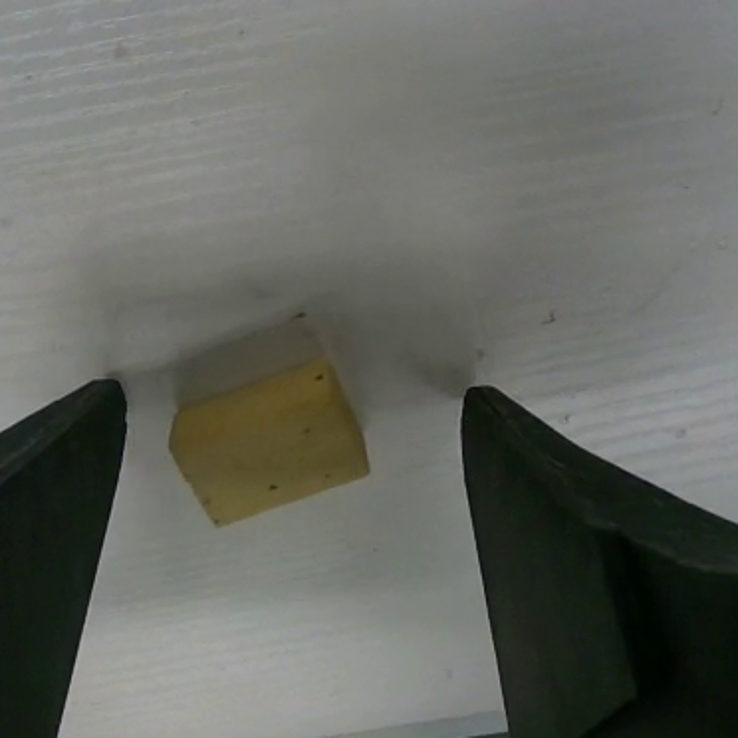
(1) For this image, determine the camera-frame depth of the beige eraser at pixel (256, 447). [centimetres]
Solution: 14.1
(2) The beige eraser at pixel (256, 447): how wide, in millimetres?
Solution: 33
